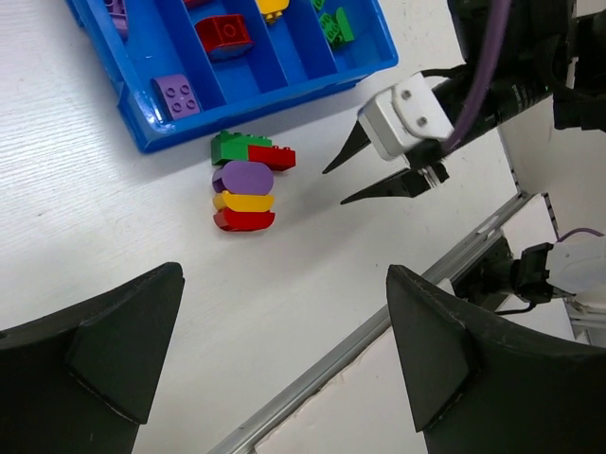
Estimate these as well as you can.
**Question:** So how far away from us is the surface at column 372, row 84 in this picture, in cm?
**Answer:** 58.3 cm.

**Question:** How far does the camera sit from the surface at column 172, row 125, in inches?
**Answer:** 12.8 in.

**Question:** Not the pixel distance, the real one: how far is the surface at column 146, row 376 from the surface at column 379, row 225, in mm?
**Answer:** 482 mm.

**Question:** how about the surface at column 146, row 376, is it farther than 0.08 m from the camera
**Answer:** Yep.

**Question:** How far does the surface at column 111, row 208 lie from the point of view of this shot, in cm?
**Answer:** 37.0 cm.

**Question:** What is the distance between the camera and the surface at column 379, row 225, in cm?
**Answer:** 56.4 cm.

